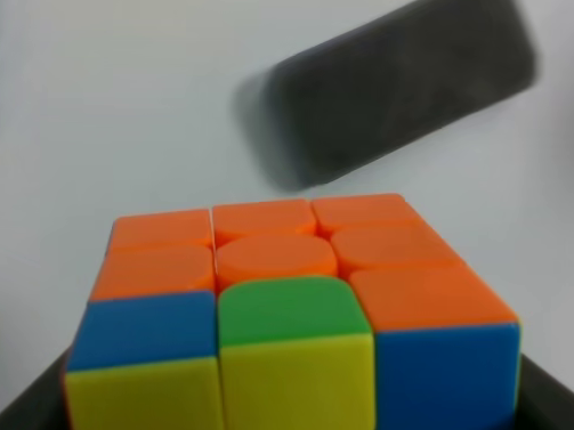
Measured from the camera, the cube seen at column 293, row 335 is 3.2 in away.
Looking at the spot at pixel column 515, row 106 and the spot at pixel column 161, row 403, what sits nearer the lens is the spot at pixel column 161, row 403.
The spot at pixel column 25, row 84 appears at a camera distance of 11.4 in.
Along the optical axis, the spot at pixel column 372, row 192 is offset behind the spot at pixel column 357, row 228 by 8.3 in.
